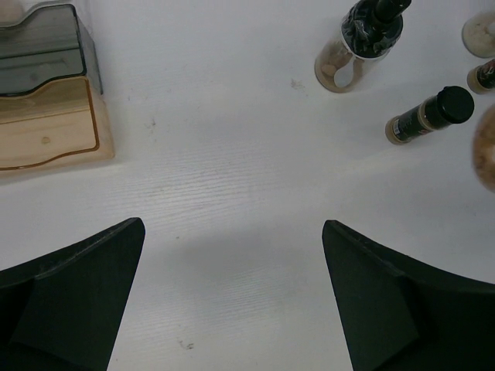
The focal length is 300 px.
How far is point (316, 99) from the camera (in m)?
0.40
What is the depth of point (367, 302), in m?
0.10
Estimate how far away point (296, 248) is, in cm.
38.1
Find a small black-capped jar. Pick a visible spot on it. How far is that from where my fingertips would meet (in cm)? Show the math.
Where the fingertips would meet: pixel (233, 224), depth: about 14.9 cm
Small black-capped jar: pixel (451, 107), depth: about 30.7 cm
Forward = object depth - fingertip depth = 30.7 - 14.9 = 15.8 cm
Right of the fingertips: about 21.8 cm
Down from the fingertips: about -10.2 cm
Total distance = sqrt(forward^2 + right^2 + down^2) = sqrt(15.8^2 + 21.8^2 + (-10.2)^2) = 28.8 cm
